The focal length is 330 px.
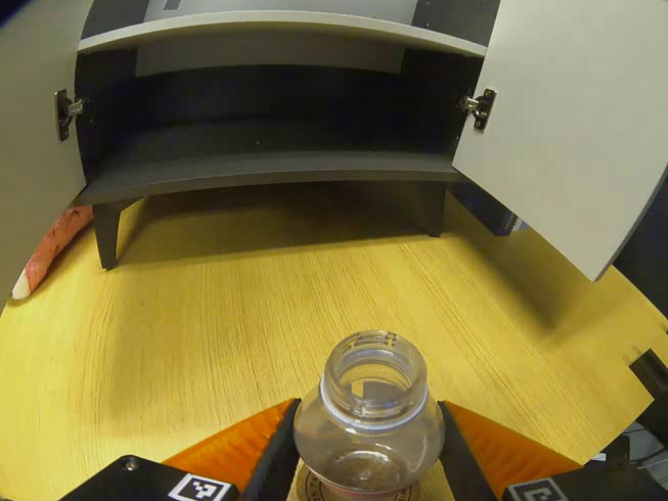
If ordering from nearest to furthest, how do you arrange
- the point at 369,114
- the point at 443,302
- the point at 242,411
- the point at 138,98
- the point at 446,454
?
1. the point at 446,454
2. the point at 242,411
3. the point at 443,302
4. the point at 138,98
5. the point at 369,114

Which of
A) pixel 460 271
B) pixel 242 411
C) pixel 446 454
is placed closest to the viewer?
pixel 446 454

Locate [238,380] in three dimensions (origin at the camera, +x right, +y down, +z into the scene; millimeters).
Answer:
(-79, 115, 234)

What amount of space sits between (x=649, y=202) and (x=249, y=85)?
1.756 feet

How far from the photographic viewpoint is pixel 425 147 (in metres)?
0.409

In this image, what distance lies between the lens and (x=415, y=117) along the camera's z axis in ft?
1.460

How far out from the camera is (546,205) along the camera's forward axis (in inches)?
9.28

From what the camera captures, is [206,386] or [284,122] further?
[284,122]

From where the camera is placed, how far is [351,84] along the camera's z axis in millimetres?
490

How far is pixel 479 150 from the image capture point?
31.2cm

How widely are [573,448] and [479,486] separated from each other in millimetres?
225

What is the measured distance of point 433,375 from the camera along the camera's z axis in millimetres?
247

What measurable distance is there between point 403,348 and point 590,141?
23.7 cm

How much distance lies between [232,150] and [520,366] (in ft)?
1.308

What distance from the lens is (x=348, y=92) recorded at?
49.9cm

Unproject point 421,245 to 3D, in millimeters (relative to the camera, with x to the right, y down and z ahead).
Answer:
(108, -7, 395)

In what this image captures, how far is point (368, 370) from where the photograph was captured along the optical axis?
0.326 ft

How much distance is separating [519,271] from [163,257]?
17.22 inches

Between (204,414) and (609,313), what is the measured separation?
19.07 inches

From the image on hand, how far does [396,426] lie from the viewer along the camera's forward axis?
3.69 inches

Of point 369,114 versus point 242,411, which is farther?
point 369,114

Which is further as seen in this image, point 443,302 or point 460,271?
point 460,271

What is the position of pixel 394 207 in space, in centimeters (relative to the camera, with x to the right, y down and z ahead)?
(8.6, -7.2, 46.2)
